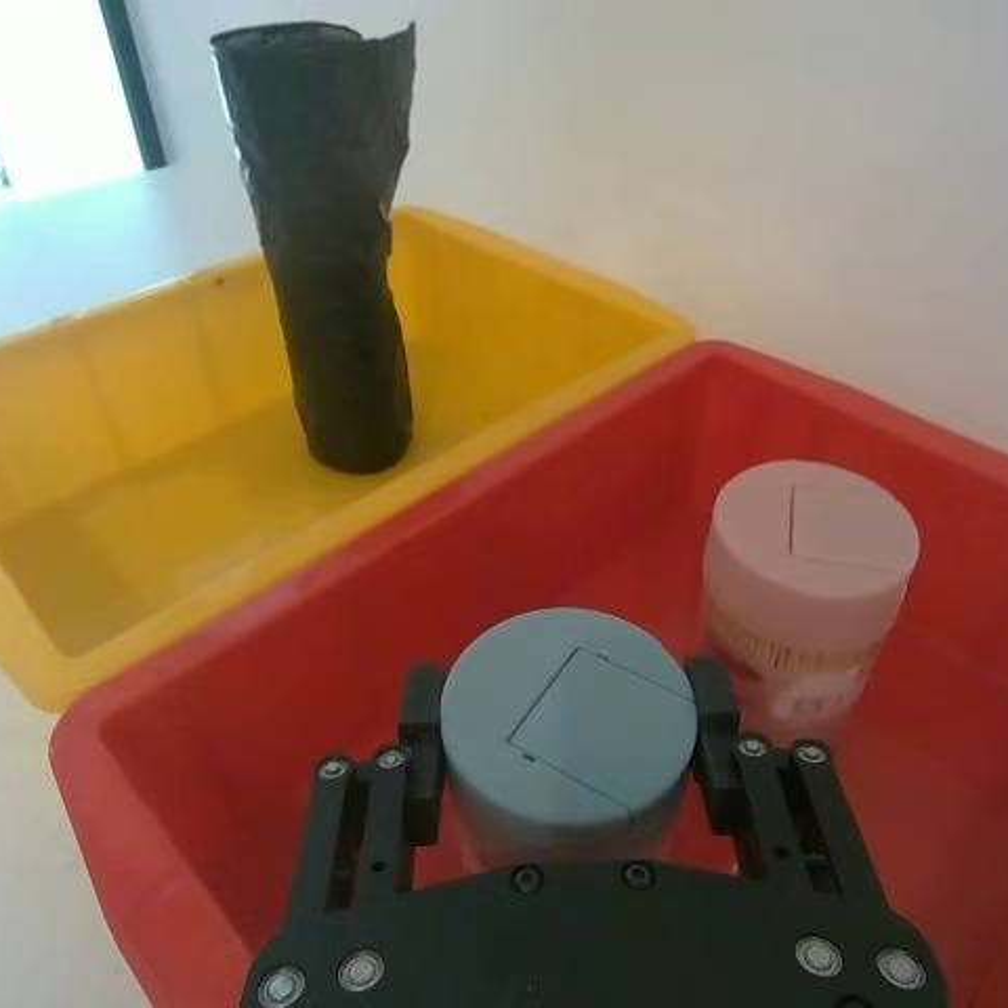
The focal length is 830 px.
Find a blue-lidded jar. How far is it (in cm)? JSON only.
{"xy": [565, 719], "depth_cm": 15.8}
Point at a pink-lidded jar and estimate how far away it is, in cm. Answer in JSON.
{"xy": [807, 570], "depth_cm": 18.8}
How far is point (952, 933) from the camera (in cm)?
20.3
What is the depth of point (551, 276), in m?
0.335
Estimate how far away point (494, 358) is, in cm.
37.8
